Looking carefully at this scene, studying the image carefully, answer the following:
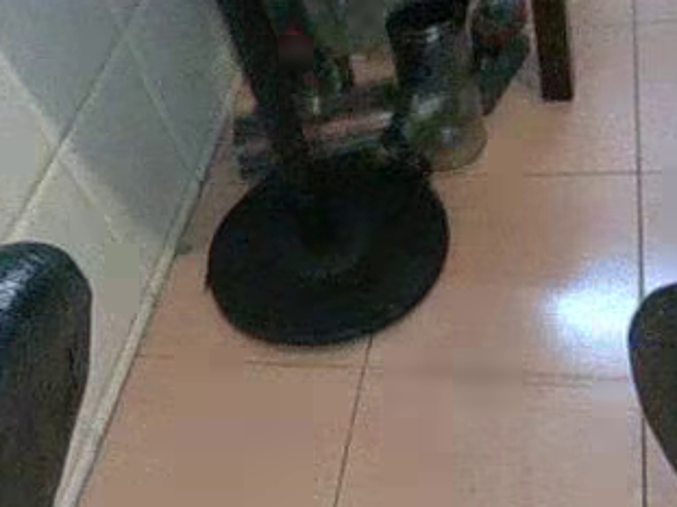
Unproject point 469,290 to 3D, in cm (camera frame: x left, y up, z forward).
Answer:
(-14.1, -4.1, 97.9)

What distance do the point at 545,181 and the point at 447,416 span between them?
12.85 inches

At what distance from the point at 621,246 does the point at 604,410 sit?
0.197m

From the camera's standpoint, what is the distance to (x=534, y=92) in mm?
1165

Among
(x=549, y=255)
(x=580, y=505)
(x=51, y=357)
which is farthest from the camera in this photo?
(x=549, y=255)

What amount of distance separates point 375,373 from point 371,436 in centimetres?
7.2

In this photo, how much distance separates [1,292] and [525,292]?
90.6 cm

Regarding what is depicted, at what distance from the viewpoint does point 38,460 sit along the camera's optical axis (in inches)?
3.34

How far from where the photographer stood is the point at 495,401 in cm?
88.8

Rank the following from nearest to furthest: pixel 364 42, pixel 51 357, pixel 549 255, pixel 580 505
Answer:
pixel 51 357, pixel 580 505, pixel 549 255, pixel 364 42

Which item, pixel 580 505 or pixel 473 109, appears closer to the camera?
pixel 580 505

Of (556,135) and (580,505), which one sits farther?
(556,135)

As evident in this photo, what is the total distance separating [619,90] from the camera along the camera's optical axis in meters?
1.132

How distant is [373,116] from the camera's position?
44.24 inches

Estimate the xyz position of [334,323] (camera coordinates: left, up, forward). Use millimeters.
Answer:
(5, -76, 974)

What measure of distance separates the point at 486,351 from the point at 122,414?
1.303 feet

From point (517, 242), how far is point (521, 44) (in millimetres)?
334

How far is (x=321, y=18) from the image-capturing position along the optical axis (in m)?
1.149

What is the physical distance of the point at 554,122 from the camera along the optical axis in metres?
1.120

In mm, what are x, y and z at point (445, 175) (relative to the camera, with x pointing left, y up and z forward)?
(-130, 95, 1104)

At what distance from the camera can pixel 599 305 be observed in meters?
0.927

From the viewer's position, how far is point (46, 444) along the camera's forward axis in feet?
0.286
